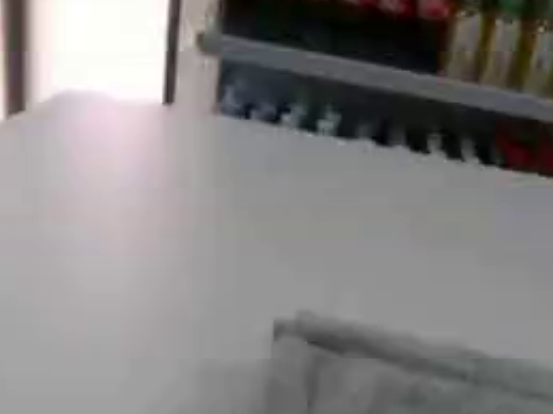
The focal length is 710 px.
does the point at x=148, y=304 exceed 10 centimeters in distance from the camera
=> yes
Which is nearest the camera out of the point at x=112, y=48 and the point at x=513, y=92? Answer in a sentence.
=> Looking at the point at x=112, y=48 and the point at x=513, y=92, the camera sits closer to the point at x=513, y=92.
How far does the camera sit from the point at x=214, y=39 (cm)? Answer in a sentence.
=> Seen from the camera, the point at x=214, y=39 lies at a depth of 135 centimeters.
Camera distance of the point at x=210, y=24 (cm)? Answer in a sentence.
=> The point at x=210, y=24 sits 138 centimeters from the camera.
